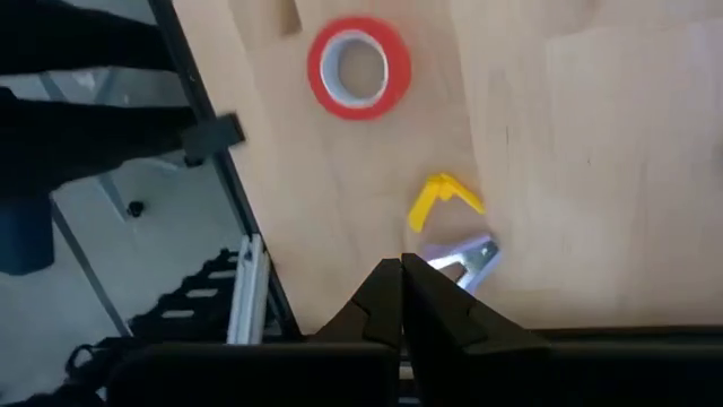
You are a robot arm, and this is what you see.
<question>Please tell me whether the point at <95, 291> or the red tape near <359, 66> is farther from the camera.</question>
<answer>The point at <95, 291>.</answer>
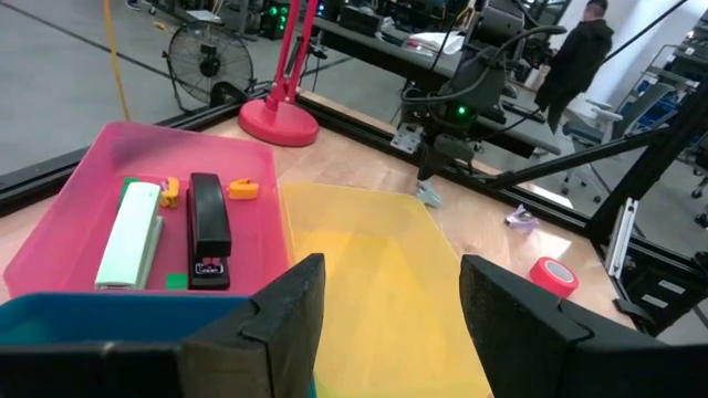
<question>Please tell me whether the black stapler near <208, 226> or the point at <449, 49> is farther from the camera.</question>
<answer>The point at <449, 49>.</answer>
